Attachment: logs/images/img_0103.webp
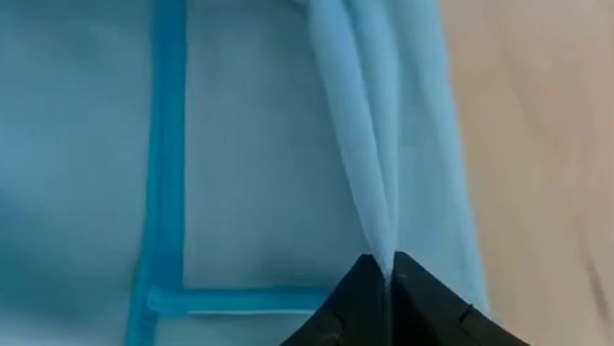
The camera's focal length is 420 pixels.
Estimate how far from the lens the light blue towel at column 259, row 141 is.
about 14.0 cm
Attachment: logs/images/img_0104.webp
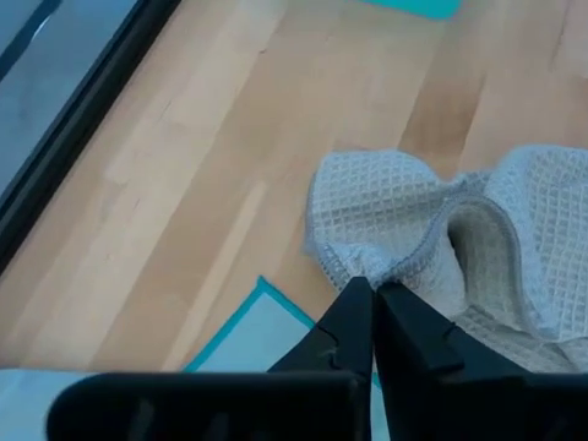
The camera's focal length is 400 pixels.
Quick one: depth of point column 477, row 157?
about 28.9 cm
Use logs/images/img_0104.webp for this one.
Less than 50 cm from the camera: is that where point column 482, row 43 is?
yep
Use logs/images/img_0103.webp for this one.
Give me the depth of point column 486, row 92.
about 14.3 cm
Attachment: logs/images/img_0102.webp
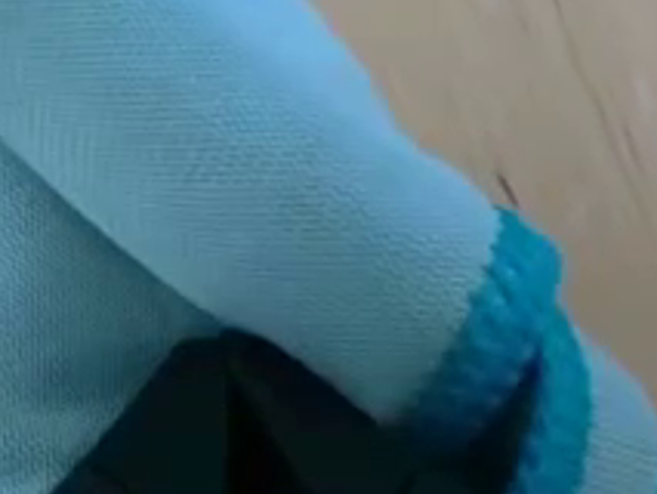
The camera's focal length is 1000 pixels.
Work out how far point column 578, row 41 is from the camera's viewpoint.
about 10.5 cm
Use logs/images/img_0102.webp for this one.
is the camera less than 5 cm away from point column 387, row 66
nope
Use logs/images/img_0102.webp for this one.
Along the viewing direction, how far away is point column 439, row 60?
about 10.4 cm
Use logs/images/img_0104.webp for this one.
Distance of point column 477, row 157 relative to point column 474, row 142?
about 1.3 cm
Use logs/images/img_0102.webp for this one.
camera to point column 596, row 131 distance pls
about 10.4 cm
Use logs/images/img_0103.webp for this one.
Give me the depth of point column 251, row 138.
about 14.0 cm
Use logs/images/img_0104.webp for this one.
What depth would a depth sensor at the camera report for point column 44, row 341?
about 28.5 cm
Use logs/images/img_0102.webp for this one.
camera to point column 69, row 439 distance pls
about 10.2 cm
